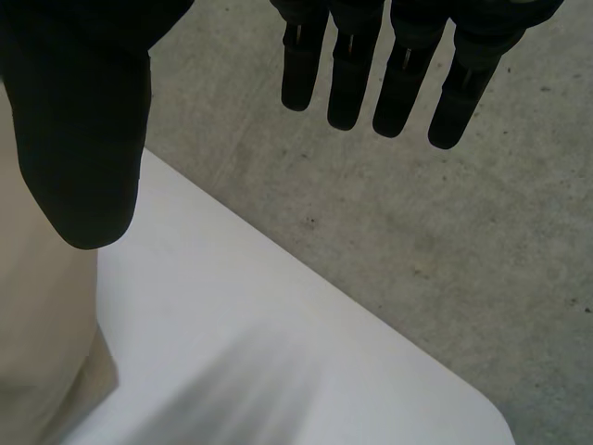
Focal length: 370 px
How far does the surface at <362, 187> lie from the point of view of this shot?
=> 63.9 cm.
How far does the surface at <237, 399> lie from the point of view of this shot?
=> 32.1 cm.
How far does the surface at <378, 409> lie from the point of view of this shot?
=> 42.3 cm.
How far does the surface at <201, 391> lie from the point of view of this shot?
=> 30.6 cm.
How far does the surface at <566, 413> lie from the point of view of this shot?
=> 59.1 cm.
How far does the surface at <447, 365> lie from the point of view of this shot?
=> 63.7 cm.
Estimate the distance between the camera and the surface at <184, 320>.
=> 37.4 cm.
